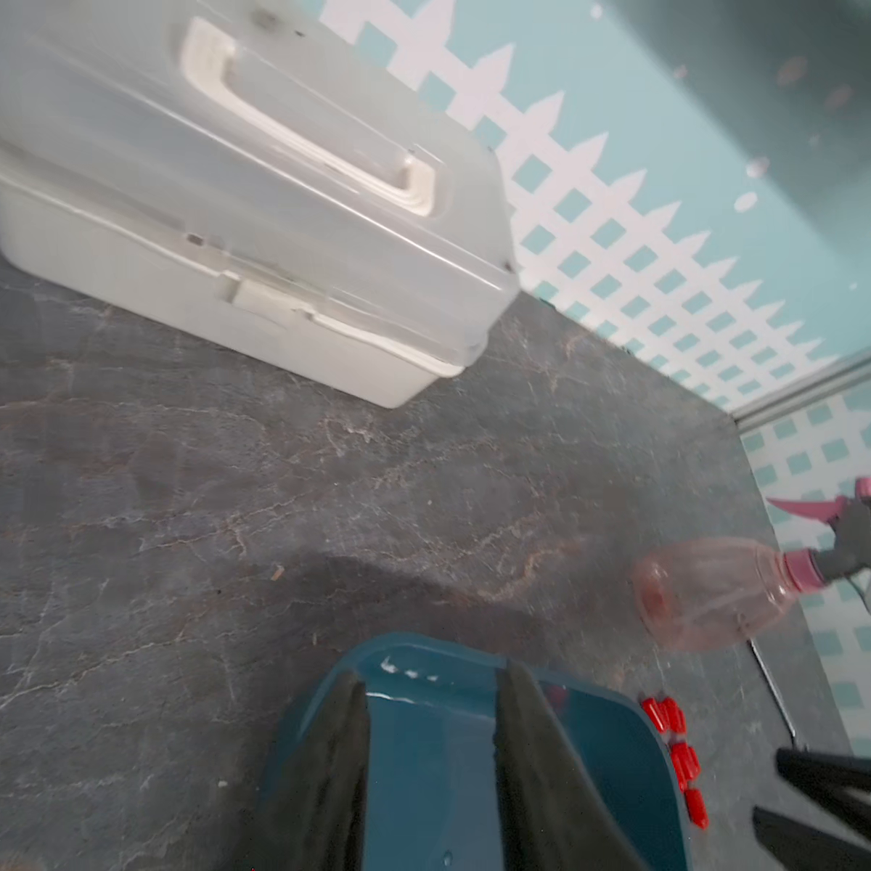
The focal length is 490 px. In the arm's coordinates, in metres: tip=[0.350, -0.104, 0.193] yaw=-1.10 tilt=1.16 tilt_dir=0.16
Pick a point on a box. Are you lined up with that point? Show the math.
Box: at (604, 755)
Spot straight below the gripper: (199, 739)
Gap right in the picture ≈ 0.244 m
Gap up in the picture ≈ -0.004 m
Picture right, in the arm's axes = (cos(yaw), sin(yaw)) = (cos(-1.10), sin(-1.10)) = (0.454, -0.891)
Picture up, in the arm's axes = (-sin(yaw), cos(yaw)) = (0.891, 0.454)
Move = gap right × picture right + gap up × picture up = 0.244 × (0.454, -0.891) + (-0.004) × (0.891, 0.454) = (0.107, -0.219) m
Goal = tip + move = (0.350, -0.104) + (0.107, -0.219) = (0.457, -0.323) m
Length of the move = √(0.107² + (-0.219)²) = 0.244 m
Lined up (within 0.02 m)? 0.244 ≥ 0.02, so no
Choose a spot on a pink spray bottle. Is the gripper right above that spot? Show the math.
Pink spray bottle: at (716, 591)
Spot straight below the gripper: (199, 739)
Gap right in the picture ≈ 0.364 m
Gap up in the picture ≈ 0.103 m
Picture right, in the arm's axes = (cos(yaw), sin(yaw)) = (cos(-1.10), sin(-1.10)) = (0.454, -0.891)
Picture up, in the arm's axes = (-sin(yaw), cos(yaw)) = (0.891, 0.454)
Move = gap right × picture right + gap up × picture up = 0.364 × (0.454, -0.891) + 0.103 × (0.891, 0.454) = (0.257, -0.278) m
Goal = tip + move = (0.350, -0.104) + (0.257, -0.278) = (0.607, -0.382) m
Length of the move = √(0.257² + (-0.278)²) = 0.379 m
Lined up (within 0.02 m)? 0.379 ≥ 0.02, so no
